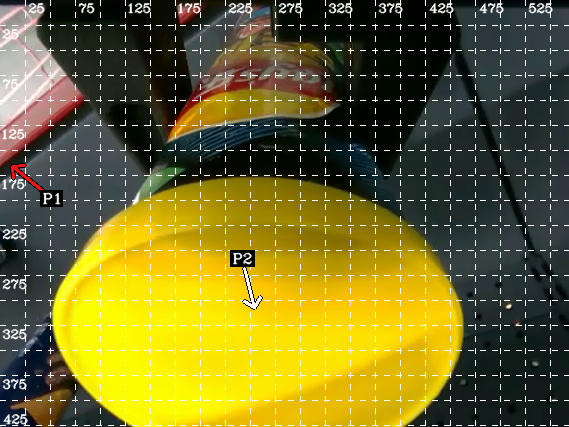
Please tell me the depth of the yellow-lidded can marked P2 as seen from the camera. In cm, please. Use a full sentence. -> In camera coordinates, the yellow-lidded can marked P2 has a depth of 6.4 centimeters.
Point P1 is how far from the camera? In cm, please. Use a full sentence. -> Point P1 appears at a camera distance of 31.7 centimeters.
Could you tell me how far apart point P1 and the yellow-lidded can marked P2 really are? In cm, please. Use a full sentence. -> Point P1 and the yellow-lidded can marked P2 are 33.3 centimeters apart.
